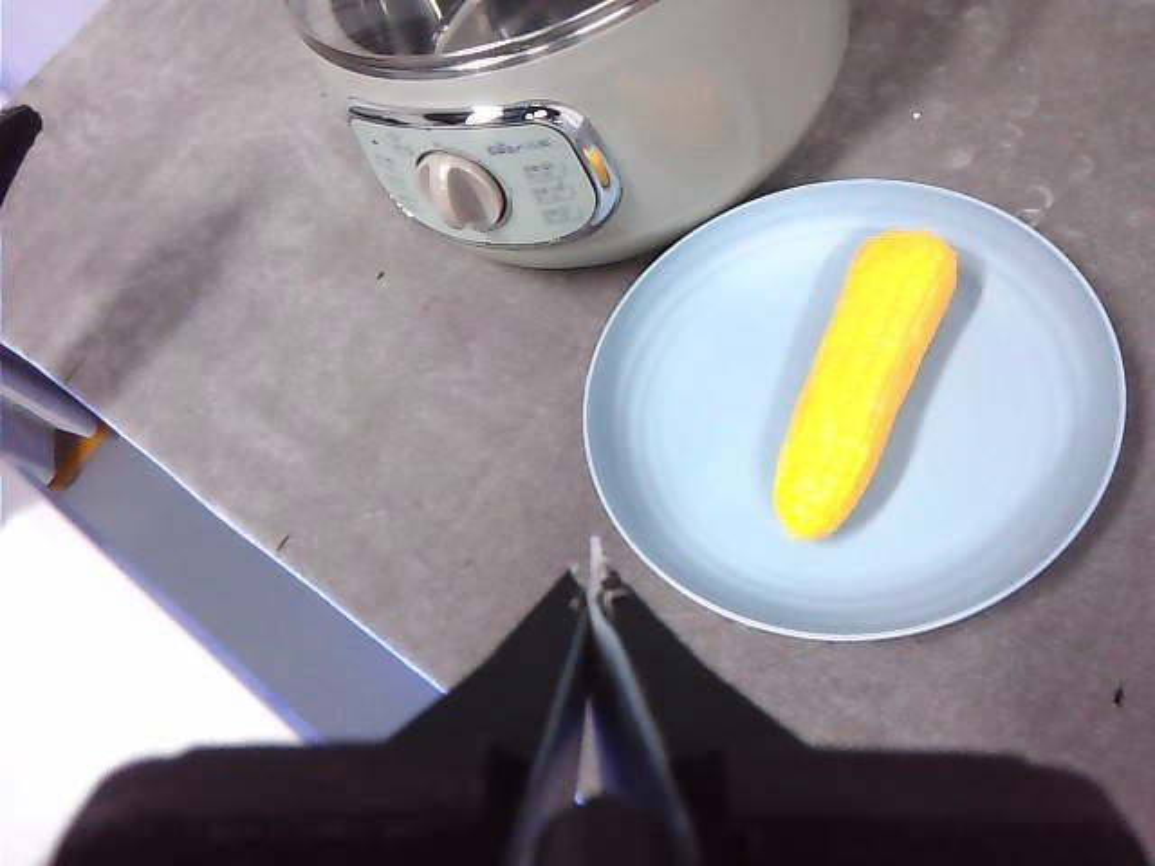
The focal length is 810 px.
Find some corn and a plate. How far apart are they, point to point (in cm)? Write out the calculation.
Corn: at (905, 271), depth ≈ 31.3 cm
Plate: at (1004, 442), depth ≈ 30.8 cm
Gap in the image plane ≈ 7.5 cm
Depth gap = 31.3 - 30.8 = 0.5 cm
Total distance = √(gap in the image plane² + depth gap²) = √(7.5² + 0.5²) = 7.5 cm
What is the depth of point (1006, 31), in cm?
40.1
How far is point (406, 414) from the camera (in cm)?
40.9
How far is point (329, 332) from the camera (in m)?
0.453
